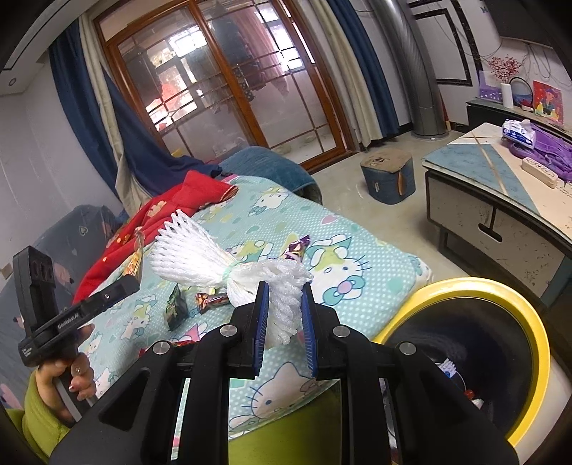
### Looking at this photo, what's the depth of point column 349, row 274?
It's 0.24 meters away.

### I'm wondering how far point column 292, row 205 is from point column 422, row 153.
About 1.69 meters, straight-line.

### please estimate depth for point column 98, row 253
Roughly 1.21 meters.

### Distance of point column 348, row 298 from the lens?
The depth is 0.22 meters.

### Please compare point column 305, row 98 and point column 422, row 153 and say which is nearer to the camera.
Point column 422, row 153.

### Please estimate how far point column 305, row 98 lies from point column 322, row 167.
It's about 0.70 meters.

